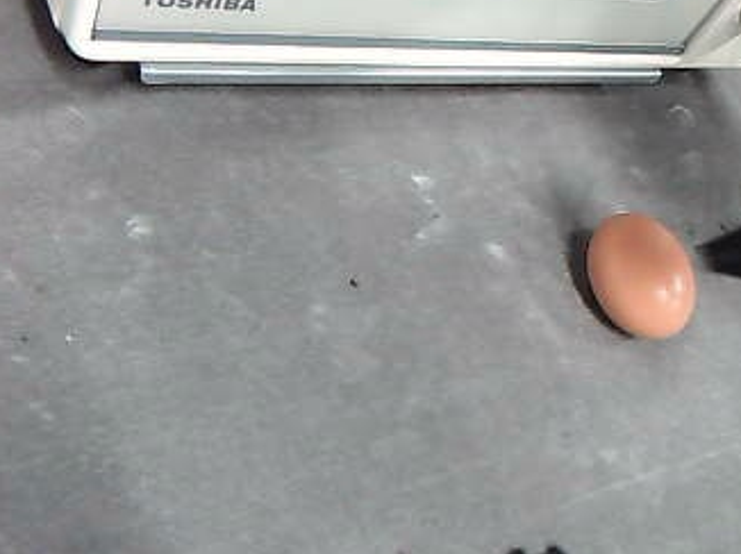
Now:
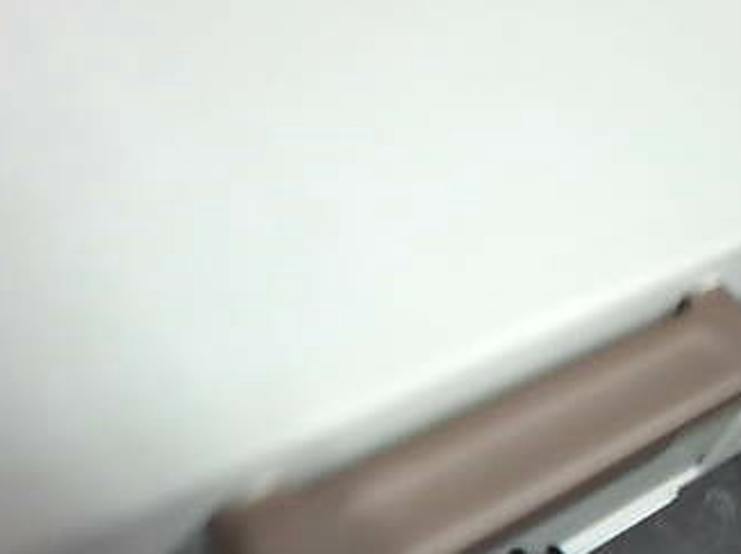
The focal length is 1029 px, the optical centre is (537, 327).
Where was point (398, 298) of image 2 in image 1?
out of view
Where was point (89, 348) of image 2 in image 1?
out of view
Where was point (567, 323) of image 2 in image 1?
out of view
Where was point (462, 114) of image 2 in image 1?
out of view
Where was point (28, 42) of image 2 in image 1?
out of view
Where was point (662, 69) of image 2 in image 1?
out of view
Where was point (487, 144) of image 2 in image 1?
out of view
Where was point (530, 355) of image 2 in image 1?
out of view
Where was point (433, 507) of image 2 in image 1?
out of view
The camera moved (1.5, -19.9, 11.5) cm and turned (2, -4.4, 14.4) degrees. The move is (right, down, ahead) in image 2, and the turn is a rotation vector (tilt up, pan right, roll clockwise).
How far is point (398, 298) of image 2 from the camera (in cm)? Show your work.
In image 1: out of view, so can't triangulate
Estimated depth ≈ 20.7 cm
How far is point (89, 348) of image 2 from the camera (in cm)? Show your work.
In image 1: out of view, so can't triangulate
Estimated depth ≈ 18.1 cm
